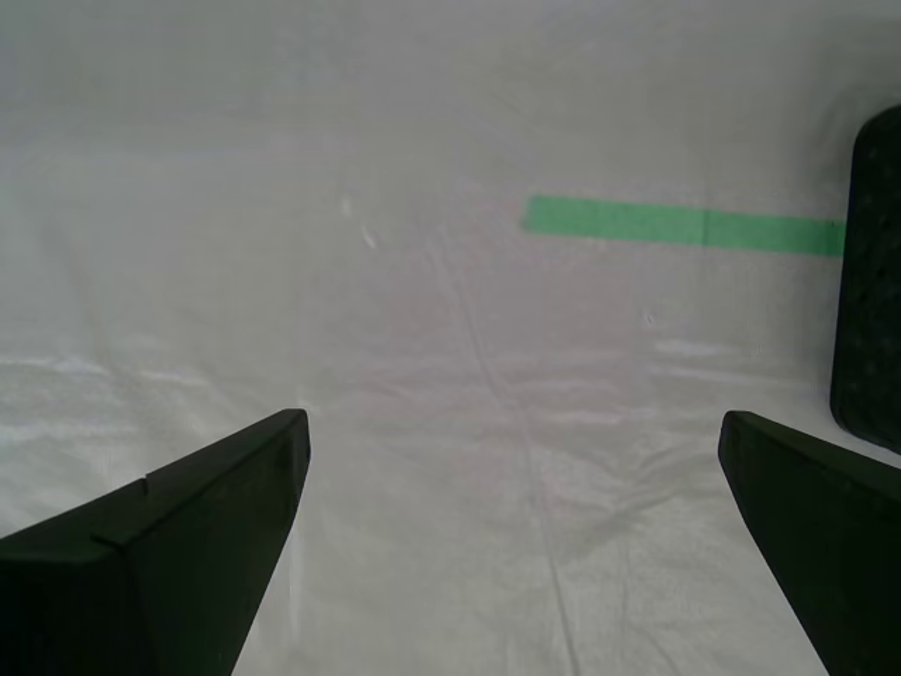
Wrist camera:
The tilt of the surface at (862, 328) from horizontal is 83°.
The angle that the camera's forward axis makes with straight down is 5°.
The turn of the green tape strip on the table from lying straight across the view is 3°.
